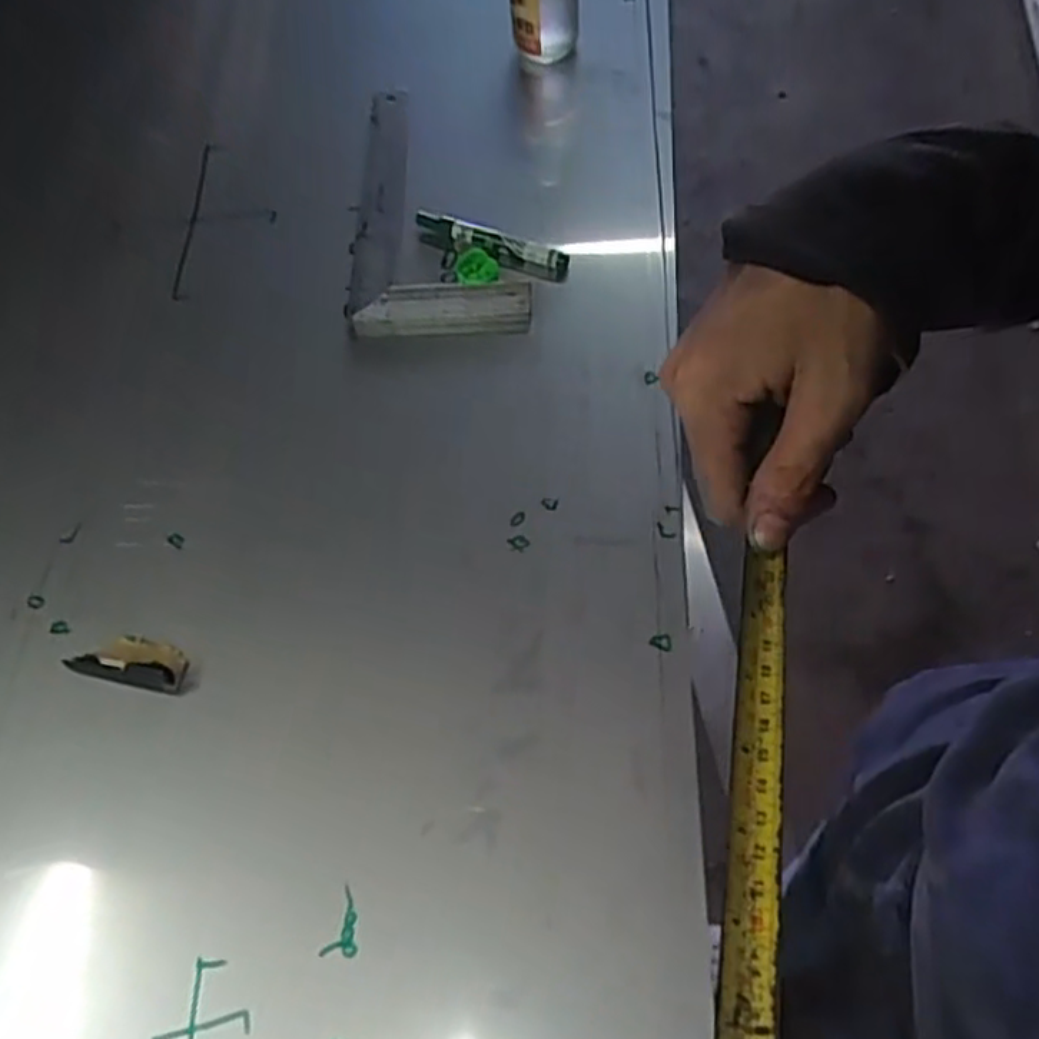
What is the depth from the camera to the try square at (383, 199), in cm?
81.0
